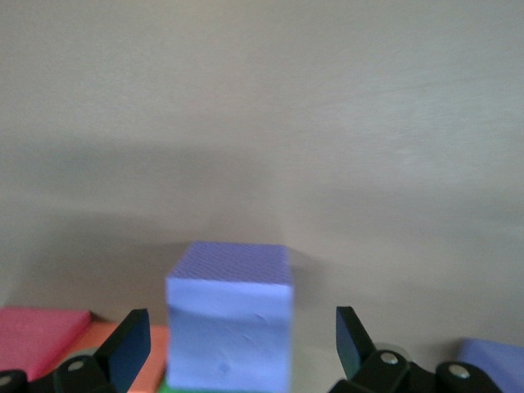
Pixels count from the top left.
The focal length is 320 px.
Counting pixel columns from the left edge, does the purple block at x=501, y=360 come after the middle column? -> yes
After turning the image a quarter turn counterclockwise, would the purple block at x=501, y=360 sit below or above the orange block at x=159, y=337? -> above
